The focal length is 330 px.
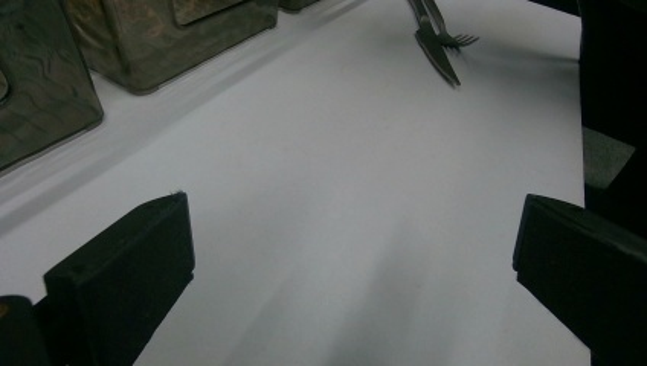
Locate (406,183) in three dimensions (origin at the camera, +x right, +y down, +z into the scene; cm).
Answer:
(4.9, 0.0, 19.5)

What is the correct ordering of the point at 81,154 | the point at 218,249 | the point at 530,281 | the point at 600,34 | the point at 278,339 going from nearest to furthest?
the point at 530,281, the point at 278,339, the point at 218,249, the point at 81,154, the point at 600,34

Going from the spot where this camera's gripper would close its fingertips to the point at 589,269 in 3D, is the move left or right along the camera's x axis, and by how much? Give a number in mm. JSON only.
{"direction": "right", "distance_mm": 44}

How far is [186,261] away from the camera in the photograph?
0.081 metres

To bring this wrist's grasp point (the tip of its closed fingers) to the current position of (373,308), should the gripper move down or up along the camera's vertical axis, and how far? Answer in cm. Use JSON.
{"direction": "down", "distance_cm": 4.7}

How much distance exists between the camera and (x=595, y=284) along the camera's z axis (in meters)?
0.065

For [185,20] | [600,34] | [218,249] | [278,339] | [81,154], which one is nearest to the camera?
[278,339]

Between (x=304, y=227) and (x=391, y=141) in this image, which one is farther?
(x=391, y=141)

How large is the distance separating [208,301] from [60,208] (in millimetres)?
83

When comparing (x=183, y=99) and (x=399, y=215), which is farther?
(x=183, y=99)

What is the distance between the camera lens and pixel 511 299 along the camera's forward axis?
0.157 m

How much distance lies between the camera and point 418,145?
0.219 metres

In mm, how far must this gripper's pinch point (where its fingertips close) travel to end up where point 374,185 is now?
79

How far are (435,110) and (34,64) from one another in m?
0.235

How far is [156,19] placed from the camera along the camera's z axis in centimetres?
18.6

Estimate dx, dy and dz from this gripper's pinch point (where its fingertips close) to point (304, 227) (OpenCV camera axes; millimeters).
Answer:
(-19, 15, 50)

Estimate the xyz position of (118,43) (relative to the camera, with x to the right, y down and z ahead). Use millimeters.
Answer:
(-112, -76, 180)

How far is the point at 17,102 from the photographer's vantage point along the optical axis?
0.144 m

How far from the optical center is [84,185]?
159 mm

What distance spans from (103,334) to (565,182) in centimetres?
25.9

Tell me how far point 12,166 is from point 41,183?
0.055 ft

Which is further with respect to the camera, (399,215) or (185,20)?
(185,20)

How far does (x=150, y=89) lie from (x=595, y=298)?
230 millimetres

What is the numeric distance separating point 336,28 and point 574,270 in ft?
0.977

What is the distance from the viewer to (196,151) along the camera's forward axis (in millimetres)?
184

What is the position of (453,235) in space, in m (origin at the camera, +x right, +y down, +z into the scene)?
(0.069, 0.028, 0.176)

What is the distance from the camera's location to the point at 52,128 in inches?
6.40
